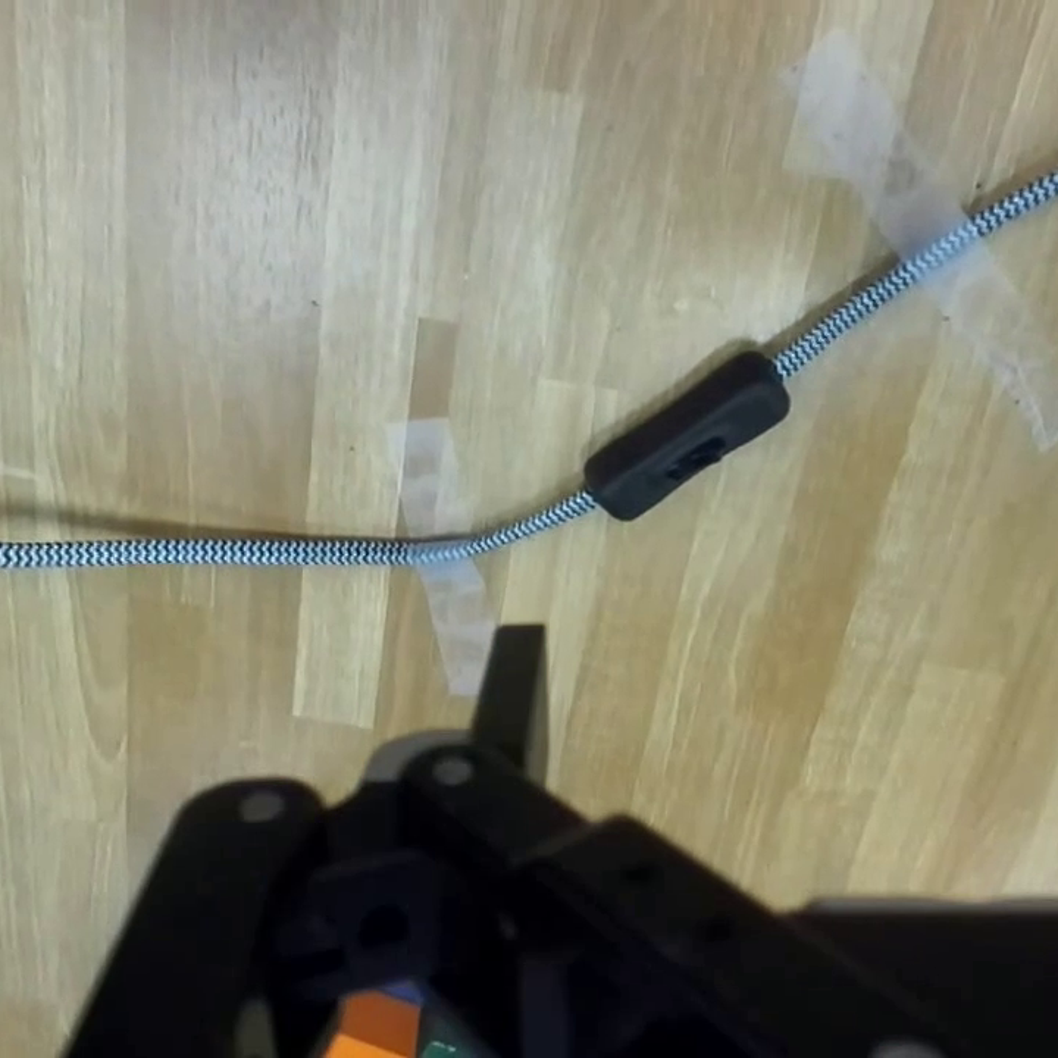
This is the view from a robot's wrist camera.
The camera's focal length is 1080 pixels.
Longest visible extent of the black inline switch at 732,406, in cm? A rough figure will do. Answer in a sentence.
The physical length of the black inline switch at 732,406 comes to roughly 6 centimetres.
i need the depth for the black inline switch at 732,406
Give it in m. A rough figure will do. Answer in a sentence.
Looking through the camera, the black inline switch at 732,406 is about 0.27 metres away.
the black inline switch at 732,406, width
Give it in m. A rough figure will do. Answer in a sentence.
The black inline switch at 732,406 measures 0.02 metres across.
